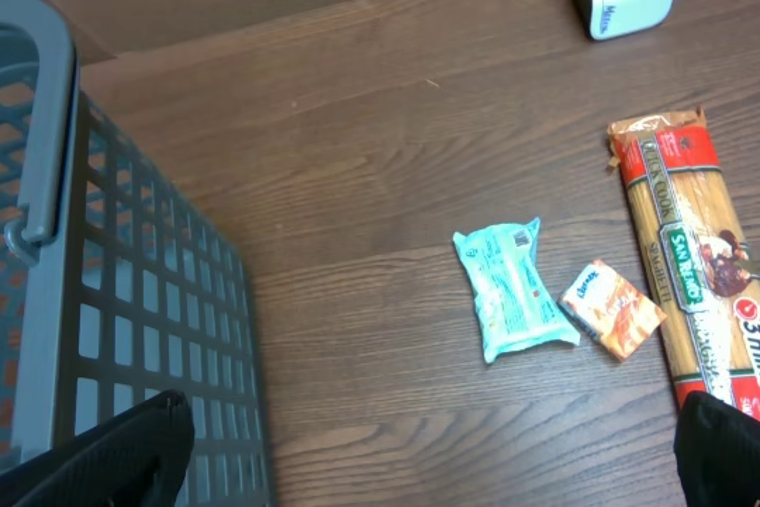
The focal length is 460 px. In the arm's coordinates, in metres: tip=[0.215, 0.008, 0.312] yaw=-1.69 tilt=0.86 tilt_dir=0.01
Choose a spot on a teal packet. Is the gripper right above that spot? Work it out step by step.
Teal packet: at (524, 321)
Spot straight below the gripper: (478, 436)
Offset right in the image ≈ 0.042 m
Offset up in the image ≈ 0.092 m
Image right, in the arm's axes = (cos(yaw), sin(yaw)) = (cos(-1.69), sin(-1.69)) = (-0.119, -0.993)
Image up, in the arm's axes = (-sin(yaw), cos(yaw)) = (0.993, -0.119)
Move = offset right × image right + offset up × image up = 0.042 × (-0.119, -0.993) + 0.092 × (0.993, -0.119) = (0.086, -0.053) m
Target = tip + move = (0.215, 0.008) + (0.086, -0.053) = (0.301, -0.045) m
Length of the move = √(0.086² + (-0.053)²) = 0.101 m
Lined up (within 0.02 m)? 0.101 ≥ 0.02, so no
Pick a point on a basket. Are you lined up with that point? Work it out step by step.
Basket: at (113, 297)
Spot straight below the gripper: (478, 436)
Offset right in the image ≈ -0.182 m
Offset up in the image ≈ 0.062 m
Image right, in the arm's axes = (cos(yaw), sin(yaw)) = (cos(-1.69), sin(-1.69)) = (-0.119, -0.993)
Image up, in the arm's axes = (-sin(yaw), cos(yaw)) = (0.993, -0.119)
Move = offset right × image right + offset up × image up = -0.182 × (-0.119, -0.993) + 0.062 × (0.993, -0.119) = (0.083, 0.173) m
Target = tip + move = (0.215, 0.008) + (0.083, 0.173) = (0.298, 0.181) m
Length of the move = √(0.083² + 0.173²) = 0.192 m
Lined up (within 0.02 m)? 0.192 ≥ 0.02, so no
